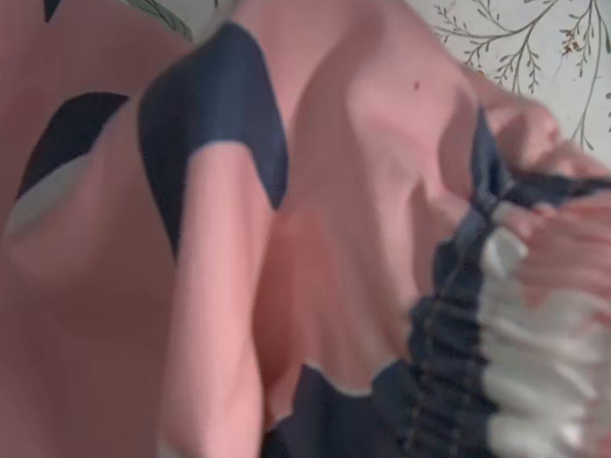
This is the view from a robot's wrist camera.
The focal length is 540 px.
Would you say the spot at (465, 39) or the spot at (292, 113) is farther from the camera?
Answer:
spot at (465, 39)
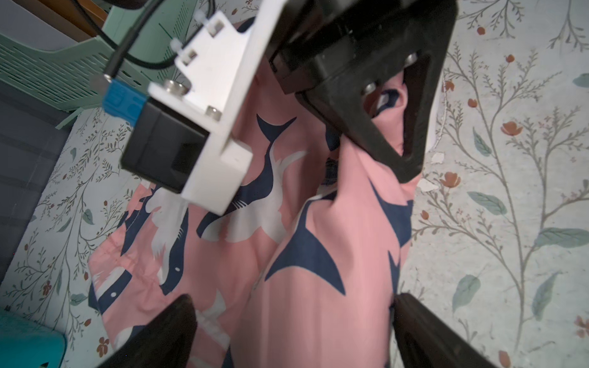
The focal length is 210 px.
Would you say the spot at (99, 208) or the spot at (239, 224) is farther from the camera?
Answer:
spot at (99, 208)
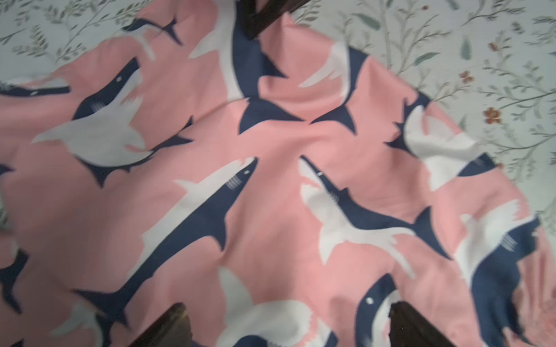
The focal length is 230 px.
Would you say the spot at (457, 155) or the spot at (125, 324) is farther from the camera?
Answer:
spot at (457, 155)
